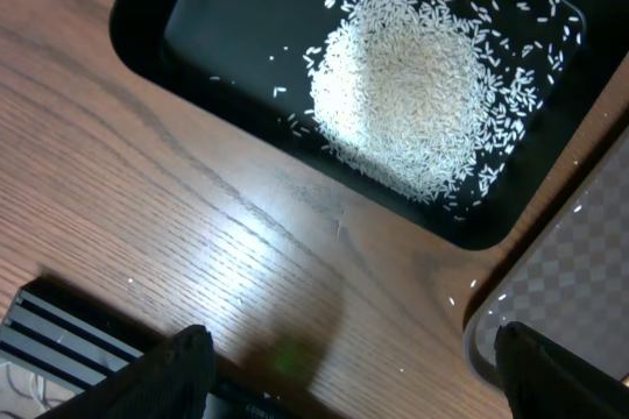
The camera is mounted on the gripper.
how do i move the hand so it points straight at the black tray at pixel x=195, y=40, left/right and up/down
A rough figure will do.
=> left by 10 cm, up by 6 cm
Range to the black tray? A rough figure will do.
=> 25 cm
